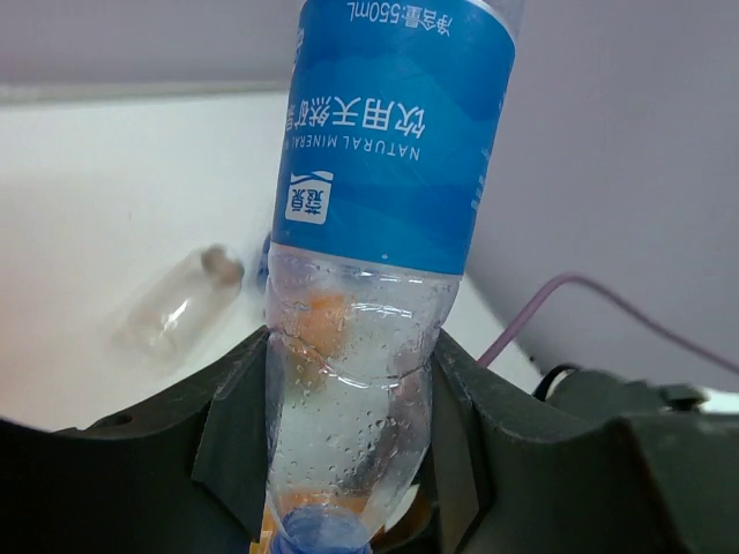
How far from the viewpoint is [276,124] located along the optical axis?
825 mm

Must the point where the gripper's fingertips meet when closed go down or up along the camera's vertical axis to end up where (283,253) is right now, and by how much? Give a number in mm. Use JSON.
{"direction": "up", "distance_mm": 24}

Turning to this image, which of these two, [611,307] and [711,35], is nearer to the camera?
[711,35]

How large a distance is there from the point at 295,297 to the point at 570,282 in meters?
0.716

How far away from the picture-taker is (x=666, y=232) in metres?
0.626

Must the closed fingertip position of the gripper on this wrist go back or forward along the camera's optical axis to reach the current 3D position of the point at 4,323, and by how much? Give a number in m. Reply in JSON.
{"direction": "forward", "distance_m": 0.284}

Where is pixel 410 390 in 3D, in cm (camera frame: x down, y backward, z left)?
(2.8, -11.9, -1.0)

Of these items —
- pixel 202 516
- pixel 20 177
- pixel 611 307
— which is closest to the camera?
pixel 202 516

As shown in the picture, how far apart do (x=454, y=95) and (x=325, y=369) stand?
0.071 meters

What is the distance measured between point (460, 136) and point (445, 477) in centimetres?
7.6

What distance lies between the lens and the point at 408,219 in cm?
10.3

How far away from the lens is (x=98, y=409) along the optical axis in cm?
43.5

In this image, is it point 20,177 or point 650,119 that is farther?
point 650,119

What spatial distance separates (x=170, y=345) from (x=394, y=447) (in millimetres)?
448

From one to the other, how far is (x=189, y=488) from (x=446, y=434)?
52 mm

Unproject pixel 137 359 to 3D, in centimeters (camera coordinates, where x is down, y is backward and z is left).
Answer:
(8.1, -47.8, 25.0)

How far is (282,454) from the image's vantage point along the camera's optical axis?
4.64 inches

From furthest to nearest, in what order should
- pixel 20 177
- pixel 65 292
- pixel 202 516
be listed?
pixel 20 177 → pixel 65 292 → pixel 202 516

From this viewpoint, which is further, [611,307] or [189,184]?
[611,307]

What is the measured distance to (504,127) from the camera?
0.737 metres

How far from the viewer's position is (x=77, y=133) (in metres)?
0.596

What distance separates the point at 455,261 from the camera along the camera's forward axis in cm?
11.5

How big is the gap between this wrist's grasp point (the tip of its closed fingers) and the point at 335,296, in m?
0.043

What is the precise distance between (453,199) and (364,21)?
0.043m

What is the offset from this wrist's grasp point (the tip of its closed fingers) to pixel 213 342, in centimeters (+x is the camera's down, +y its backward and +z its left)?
(5.3, -38.1, 18.2)

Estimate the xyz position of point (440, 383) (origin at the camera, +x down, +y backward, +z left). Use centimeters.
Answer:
(2.3, -10.4, -1.6)

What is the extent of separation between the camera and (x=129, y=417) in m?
0.077
